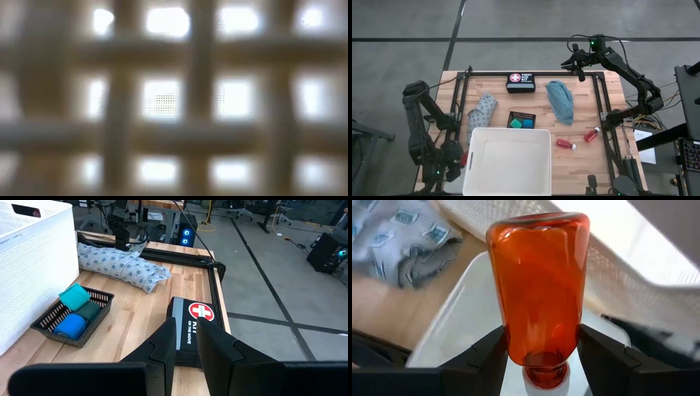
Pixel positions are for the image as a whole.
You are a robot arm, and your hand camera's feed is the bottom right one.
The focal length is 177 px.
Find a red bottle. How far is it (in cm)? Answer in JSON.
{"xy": [539, 281], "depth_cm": 7.8}
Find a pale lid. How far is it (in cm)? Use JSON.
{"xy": [461, 331], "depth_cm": 22.3}
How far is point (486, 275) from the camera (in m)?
0.229
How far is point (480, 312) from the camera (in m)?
0.229
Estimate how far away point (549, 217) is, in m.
0.070
